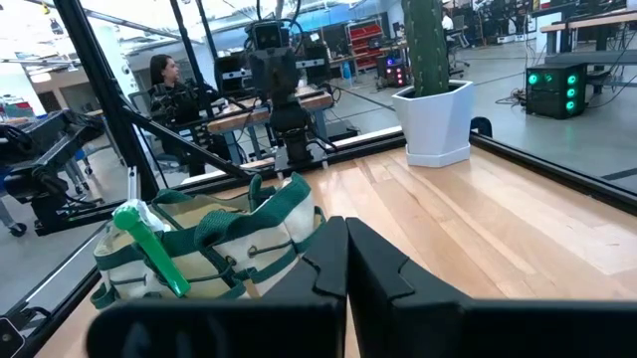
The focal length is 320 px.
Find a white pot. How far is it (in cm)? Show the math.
Position in the image: (434, 115)
Edge pixels: (403, 130), (470, 119)
Size in the image = √((470 − 403)² + (130 − 119)²) = 68 px
True size ≈ 12.1 cm
Depth = focal length × true size / size in the image = 320 × 12.1 / 68 = 56.9 cm
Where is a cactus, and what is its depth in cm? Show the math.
Position in the image: (434, 53)
Edge pixels: (409, 48), (446, 43)
Size in the image = √((446 − 409)² + (48 − 43)²) = 37 px
True size ≈ 6.2 cm
Depth = focal length × true size / size in the image = 320 × 6.2 / 37 = 53.6 cm
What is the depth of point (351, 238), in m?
0.087
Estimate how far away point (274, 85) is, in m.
0.542
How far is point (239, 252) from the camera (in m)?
0.242
